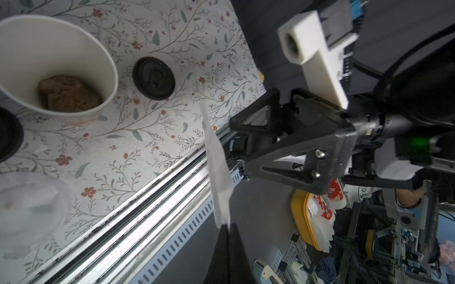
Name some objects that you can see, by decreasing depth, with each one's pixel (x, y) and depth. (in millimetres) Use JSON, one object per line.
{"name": "black plastic lid", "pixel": [152, 77], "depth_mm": 344}
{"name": "brown clay lump", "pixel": [61, 93], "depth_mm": 210}

